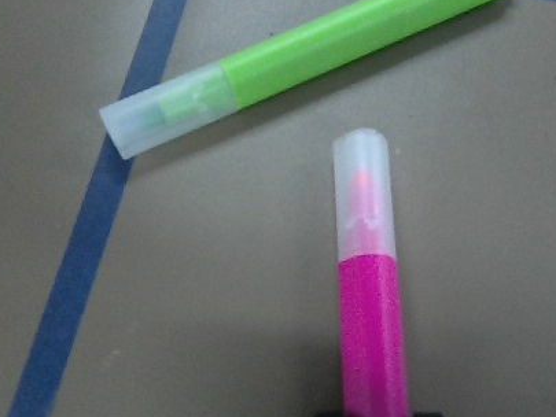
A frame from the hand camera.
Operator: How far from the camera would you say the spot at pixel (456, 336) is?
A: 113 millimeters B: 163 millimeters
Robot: B
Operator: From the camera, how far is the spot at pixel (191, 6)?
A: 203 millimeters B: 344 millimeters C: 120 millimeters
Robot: A
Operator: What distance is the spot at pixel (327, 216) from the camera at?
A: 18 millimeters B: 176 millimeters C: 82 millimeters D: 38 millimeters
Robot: B
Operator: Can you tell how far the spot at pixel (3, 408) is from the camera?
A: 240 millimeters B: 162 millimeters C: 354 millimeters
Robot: B
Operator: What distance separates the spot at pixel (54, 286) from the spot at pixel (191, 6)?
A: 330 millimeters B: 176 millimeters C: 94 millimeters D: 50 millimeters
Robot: C
